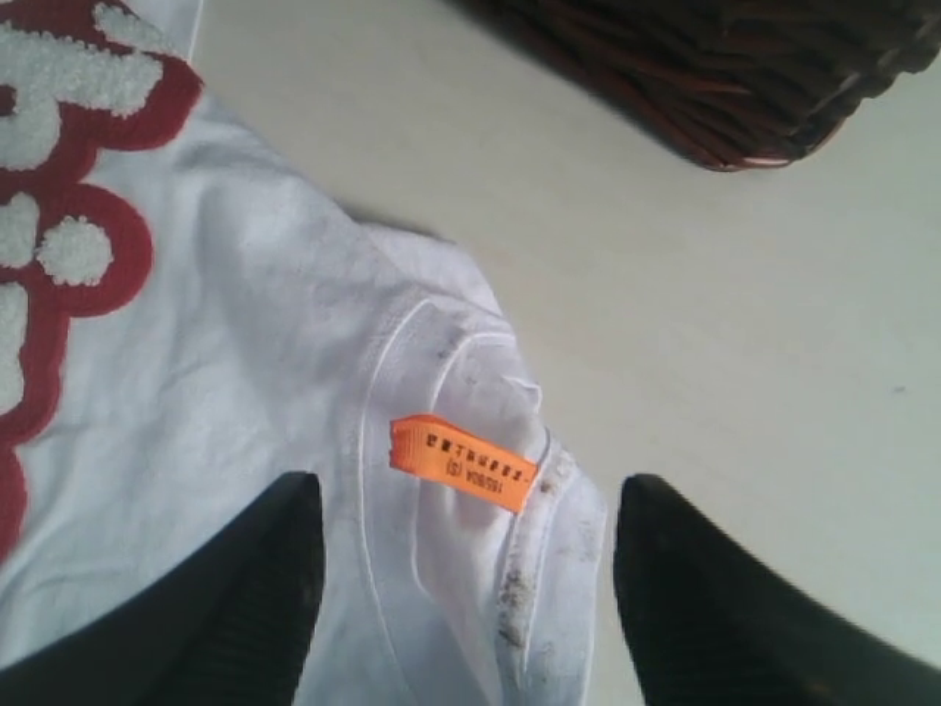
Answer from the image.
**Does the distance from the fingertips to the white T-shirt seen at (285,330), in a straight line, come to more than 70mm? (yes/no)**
Yes

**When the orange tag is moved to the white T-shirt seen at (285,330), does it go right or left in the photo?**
left

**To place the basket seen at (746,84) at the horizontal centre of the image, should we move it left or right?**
left

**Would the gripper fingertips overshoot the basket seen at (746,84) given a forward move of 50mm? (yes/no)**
No

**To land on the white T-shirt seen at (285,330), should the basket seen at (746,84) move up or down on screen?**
down

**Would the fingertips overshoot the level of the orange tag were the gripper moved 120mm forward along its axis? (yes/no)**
Yes

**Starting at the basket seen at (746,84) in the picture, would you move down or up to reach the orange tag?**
down

